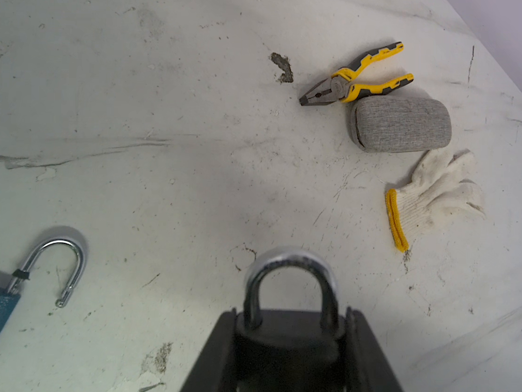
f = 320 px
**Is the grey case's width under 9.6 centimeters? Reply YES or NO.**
YES

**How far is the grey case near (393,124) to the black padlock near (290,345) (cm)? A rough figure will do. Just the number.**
29

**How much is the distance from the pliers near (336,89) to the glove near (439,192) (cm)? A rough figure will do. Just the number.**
20

